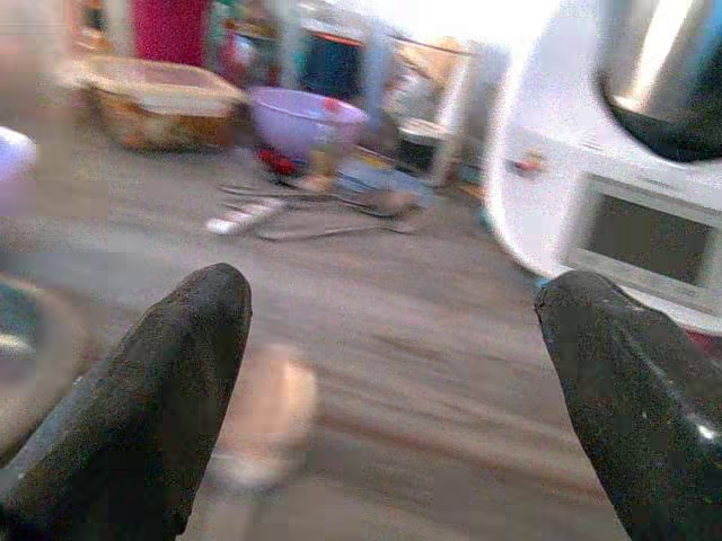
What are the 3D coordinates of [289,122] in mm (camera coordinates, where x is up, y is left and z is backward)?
(149, 74, -476)

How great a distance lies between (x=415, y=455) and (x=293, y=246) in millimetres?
194

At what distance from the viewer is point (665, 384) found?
61 mm

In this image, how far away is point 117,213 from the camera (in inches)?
13.11

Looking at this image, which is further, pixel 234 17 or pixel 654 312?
pixel 234 17

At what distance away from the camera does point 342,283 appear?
0.304 metres

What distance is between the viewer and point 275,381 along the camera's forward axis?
0.209 meters

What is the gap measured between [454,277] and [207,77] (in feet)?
1.224

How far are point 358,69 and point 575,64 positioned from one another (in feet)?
0.925

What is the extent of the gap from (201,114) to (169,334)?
1.401 ft

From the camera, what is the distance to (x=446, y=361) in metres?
0.248

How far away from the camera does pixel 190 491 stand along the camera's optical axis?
71 millimetres

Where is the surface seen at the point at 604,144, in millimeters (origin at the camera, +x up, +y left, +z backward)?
(98, -198, -369)

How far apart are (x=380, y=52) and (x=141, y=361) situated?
23.32 inches

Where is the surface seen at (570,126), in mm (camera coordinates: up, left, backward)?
(116, -176, -382)

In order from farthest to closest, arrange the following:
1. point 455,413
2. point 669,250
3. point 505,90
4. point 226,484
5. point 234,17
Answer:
point 234,17, point 505,90, point 669,250, point 455,413, point 226,484

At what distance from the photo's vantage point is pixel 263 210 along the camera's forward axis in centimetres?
38.3

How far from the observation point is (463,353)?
25.7 cm

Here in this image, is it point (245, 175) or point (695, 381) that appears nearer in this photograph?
point (695, 381)

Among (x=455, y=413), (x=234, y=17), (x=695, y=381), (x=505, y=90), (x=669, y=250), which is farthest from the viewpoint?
(x=234, y=17)

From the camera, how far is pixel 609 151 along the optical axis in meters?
0.366

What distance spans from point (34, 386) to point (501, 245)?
35.5 centimetres

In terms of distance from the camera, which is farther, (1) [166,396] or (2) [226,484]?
(2) [226,484]
